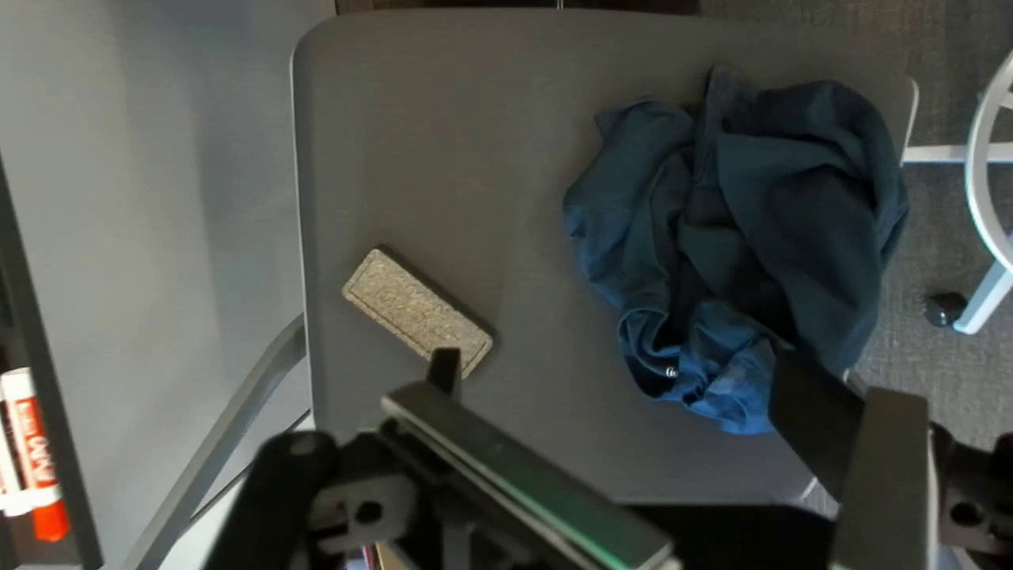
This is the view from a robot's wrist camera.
The estimated length of the rectangular eraser is 13.0 centimetres.
For the rectangular eraser, the width is 5.5 centimetres.
From the camera's viewpoint, the farther of the dark blue clothes and the rectangular eraser is the rectangular eraser.
